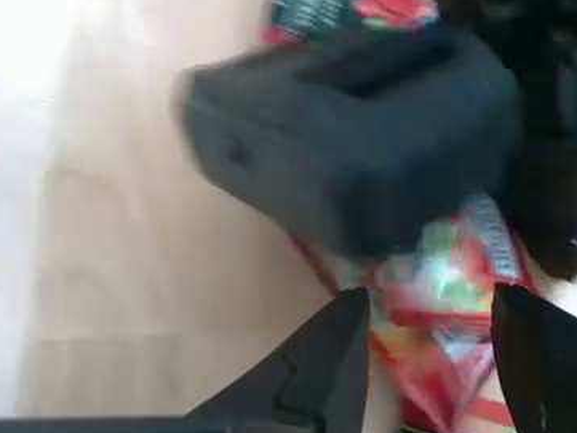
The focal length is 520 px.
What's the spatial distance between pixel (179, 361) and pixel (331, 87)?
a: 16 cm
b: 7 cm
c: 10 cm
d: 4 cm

b

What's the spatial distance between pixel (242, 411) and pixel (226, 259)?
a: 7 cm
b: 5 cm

a

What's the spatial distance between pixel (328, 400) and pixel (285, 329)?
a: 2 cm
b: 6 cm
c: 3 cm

b

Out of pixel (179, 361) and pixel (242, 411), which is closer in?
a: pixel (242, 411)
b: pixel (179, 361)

a

